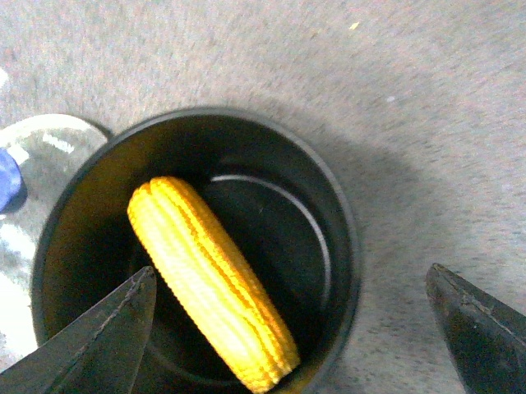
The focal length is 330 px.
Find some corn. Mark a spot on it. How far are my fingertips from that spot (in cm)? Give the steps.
Where the fingertips would meet: at (288, 274), depth ≈ 10.0 cm
Corn: at (205, 270), depth ≈ 19.2 cm
Forward = object depth − fingertip depth = 19.2 − 10.0 = 9.2 cm
Right of the fingertips ≈ -4.2 cm
Down from the fingertips ≈ 1.8 cm
Total distance = √(forward² + right² + down²) = √(9.2² + (-4.2)² + 1.8²) = 10.3 cm
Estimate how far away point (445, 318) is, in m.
0.09
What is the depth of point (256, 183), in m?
0.25
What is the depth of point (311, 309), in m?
0.22
